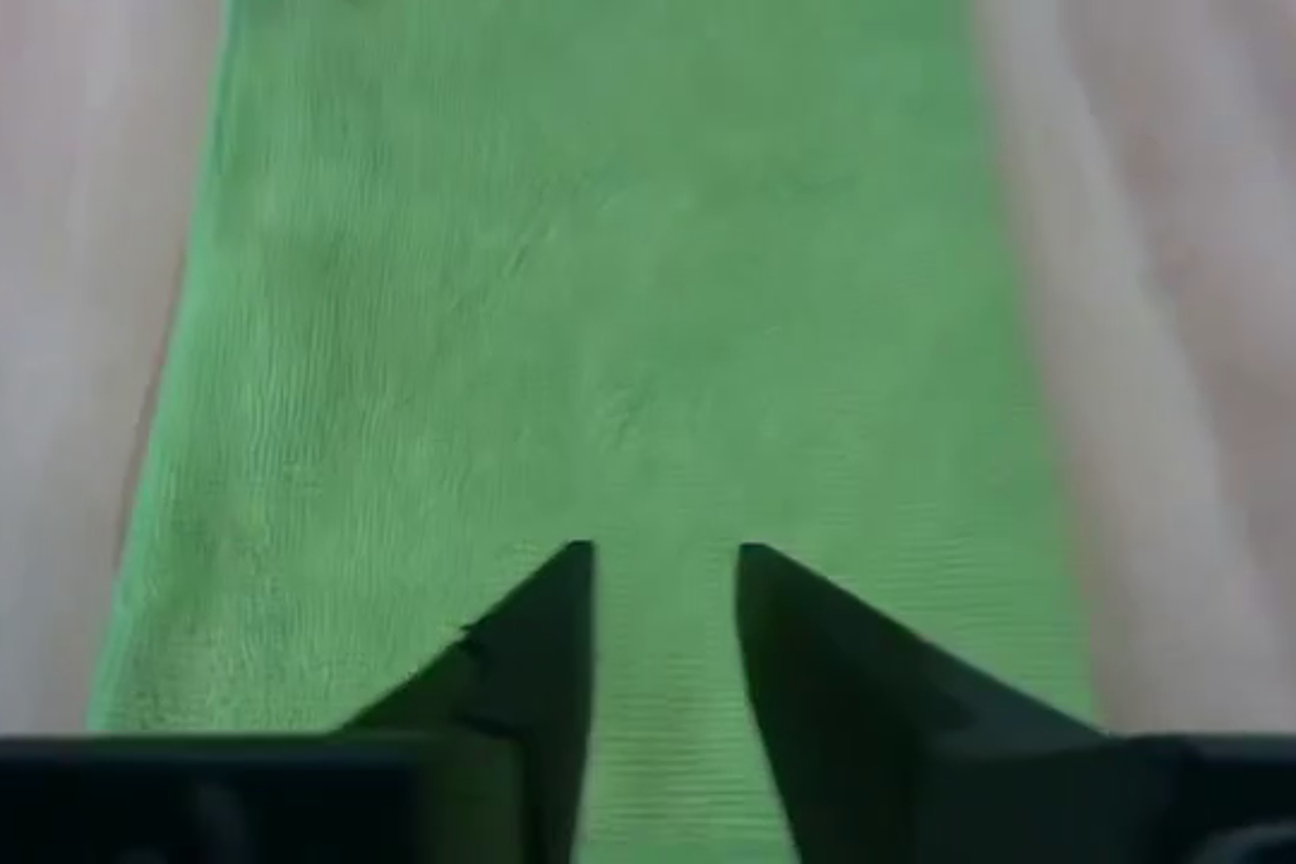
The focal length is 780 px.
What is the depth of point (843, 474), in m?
0.170
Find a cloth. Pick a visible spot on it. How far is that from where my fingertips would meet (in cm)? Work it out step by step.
Where the fingertips would meet: pixel (669, 575), depth ≈ 11.0 cm
Cloth: pixel (598, 303), depth ≈ 18.3 cm
Forward = object depth - fingertip depth = 18.3 - 11.0 = 7.3 cm
Right of the fingertips ≈ -1.0 cm
Down from the fingertips ≈ -5.1 cm
Straight-line distance = √(forward² + right² + down²) = √(7.3² + (-1.0)² + (-5.1)²) = 9.0 cm
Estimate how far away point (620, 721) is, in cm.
15.4
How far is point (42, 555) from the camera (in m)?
0.163
